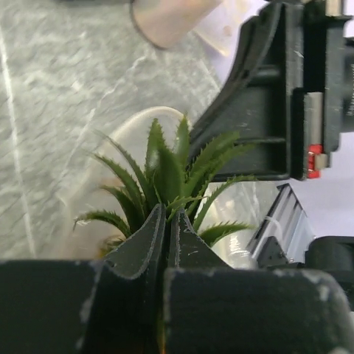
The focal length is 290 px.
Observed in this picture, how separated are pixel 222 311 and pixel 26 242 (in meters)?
0.228

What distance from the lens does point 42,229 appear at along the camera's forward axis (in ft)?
0.766

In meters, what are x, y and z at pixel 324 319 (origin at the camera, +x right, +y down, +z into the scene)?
(0.016, 0.015, 0.030)

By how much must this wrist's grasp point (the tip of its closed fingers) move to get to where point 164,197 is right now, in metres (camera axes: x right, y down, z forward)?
(-0.005, -0.008, 0.010)

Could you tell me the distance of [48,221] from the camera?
23.9 cm

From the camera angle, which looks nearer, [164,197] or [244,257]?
[164,197]

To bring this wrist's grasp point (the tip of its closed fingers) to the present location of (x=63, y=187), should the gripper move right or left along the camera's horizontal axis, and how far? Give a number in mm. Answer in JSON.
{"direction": "left", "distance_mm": 99}

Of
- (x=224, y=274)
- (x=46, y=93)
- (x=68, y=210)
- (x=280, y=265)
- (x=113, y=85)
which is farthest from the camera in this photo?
(x=280, y=265)

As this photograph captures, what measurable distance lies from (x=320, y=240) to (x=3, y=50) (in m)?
0.406

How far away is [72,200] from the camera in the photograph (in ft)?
0.854

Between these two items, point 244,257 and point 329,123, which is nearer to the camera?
point 329,123

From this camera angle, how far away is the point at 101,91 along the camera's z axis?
33.3 cm

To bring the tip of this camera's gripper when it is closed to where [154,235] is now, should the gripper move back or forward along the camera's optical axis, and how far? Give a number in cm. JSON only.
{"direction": "back", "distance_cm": 4.8}

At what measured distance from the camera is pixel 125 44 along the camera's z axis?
0.395m

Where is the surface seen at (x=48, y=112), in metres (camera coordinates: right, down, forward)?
(-0.121, -0.061, 0.274)

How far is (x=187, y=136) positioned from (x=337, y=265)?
0.270 m

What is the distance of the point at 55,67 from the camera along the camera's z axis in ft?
0.976

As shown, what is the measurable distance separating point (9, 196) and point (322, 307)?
0.792 feet

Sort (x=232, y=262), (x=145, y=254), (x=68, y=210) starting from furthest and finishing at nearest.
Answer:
(x=232, y=262) > (x=68, y=210) > (x=145, y=254)

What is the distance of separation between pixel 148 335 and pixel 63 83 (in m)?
0.287

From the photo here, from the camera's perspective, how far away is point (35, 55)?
0.285 meters

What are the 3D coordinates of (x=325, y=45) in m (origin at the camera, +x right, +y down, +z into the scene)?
(0.077, -0.068, 0.146)

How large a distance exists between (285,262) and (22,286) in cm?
51.6

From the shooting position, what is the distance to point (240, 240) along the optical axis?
432 mm

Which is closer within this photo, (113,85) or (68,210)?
(68,210)

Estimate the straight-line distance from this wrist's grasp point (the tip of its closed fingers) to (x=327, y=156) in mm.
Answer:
94

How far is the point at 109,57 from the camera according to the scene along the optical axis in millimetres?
364
